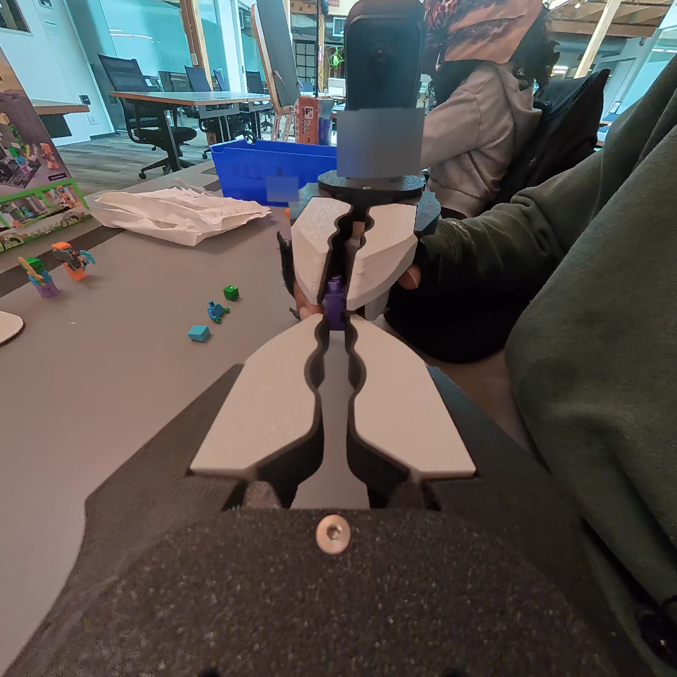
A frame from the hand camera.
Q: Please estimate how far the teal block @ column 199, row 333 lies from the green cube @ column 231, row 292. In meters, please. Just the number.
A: 0.07
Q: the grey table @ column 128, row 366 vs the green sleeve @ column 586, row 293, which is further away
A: grey table
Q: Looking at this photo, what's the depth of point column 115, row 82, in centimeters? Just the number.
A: 270
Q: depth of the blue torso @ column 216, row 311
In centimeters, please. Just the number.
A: 31
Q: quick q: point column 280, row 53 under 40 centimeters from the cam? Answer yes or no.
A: no
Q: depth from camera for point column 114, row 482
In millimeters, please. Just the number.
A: 59
